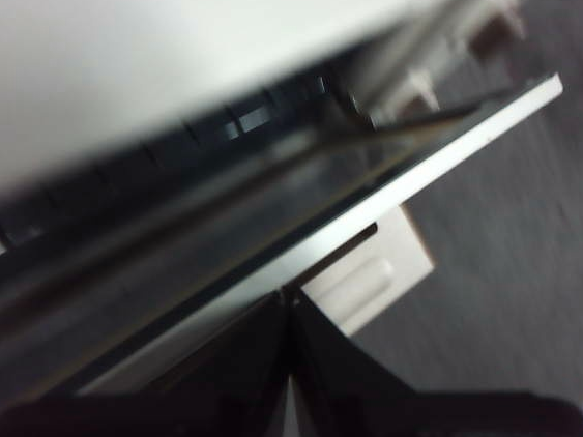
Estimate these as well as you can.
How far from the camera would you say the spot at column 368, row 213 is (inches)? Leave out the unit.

5.2

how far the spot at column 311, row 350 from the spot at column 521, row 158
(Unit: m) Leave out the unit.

0.353

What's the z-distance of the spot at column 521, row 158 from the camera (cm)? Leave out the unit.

38.7

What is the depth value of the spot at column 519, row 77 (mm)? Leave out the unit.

405

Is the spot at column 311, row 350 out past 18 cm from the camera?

no

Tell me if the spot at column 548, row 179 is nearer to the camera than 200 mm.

no

